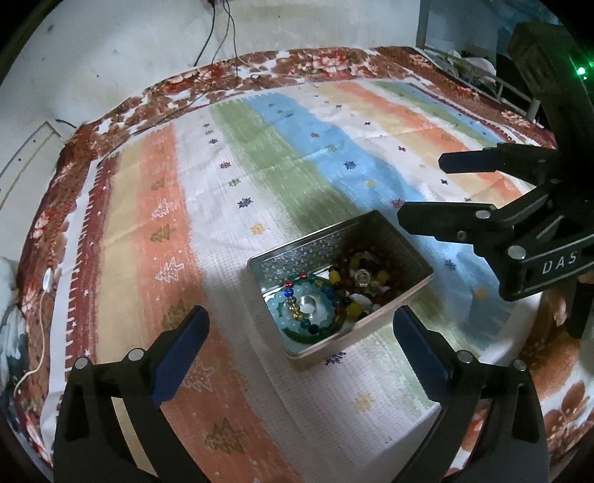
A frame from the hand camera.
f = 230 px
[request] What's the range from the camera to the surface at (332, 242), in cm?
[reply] The depth is 22.7 centimetres.
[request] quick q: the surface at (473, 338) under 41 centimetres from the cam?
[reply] yes
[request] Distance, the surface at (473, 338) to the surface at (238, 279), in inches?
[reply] 11.2 inches
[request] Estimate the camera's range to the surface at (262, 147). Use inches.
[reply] The surface at (262, 147) sits about 16.4 inches away.
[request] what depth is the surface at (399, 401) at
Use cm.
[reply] The camera is 16.9 centimetres from the surface at (399, 401).
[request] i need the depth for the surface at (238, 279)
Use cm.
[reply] 25.0 centimetres from the camera.
